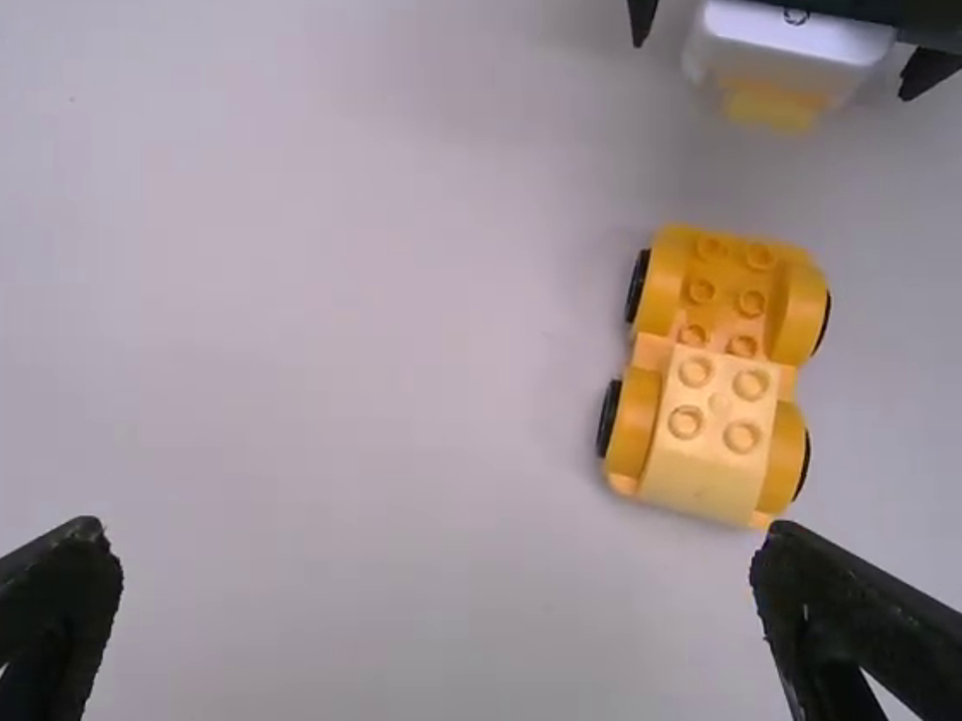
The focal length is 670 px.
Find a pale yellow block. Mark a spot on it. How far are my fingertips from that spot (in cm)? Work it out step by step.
Where the fingertips would meet: pixel (432, 559), depth ≈ 9.5 cm
Pale yellow block: pixel (706, 468), depth ≈ 19.6 cm
Ahead = object depth - fingertip depth = 19.6 - 9.5 = 10.1 cm
Right of the fingertips ≈ 8.1 cm
Down from the fingertips ≈ 1.0 cm
Total distance = √(ahead² + right² + down²) = √(10.1² + 8.1² + 1.0²) = 13.0 cm
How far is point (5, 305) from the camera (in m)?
0.295
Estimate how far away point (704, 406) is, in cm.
19.8
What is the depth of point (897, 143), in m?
0.250
